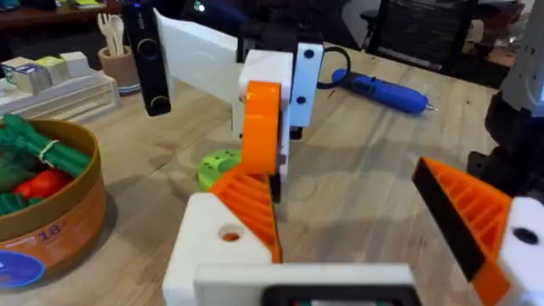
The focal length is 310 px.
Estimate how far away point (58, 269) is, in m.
0.277
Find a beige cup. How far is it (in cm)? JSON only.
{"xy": [117, 65], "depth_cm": 53.2}
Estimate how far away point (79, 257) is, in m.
0.292
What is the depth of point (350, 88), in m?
0.687
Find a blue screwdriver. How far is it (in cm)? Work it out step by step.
Location: (399, 97)
Opposite edges: (332, 75), (437, 110)
Size in pixels = sqrt((437 - 332)^2 + (110 - 75)^2) = 111 px
Real size ≈ 23.7 cm
Depth = focal length * real size / size in pixels = 310 * 23.7 / 111 = 66.2 cm
